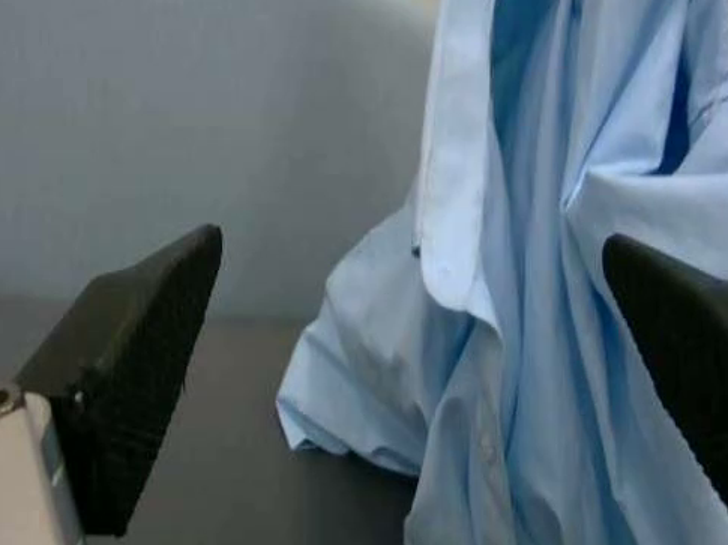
The range from the camera to the point at (102, 36) is 47.6 centimeters.
Looking through the camera, the point at (255, 93) is about 57.7 centimeters away.
The point at (195, 66) and the point at (102, 36) are 9.3 centimeters apart.
Out of the point at (81, 84) and the point at (422, 24), closest to the camera is the point at (81, 84).
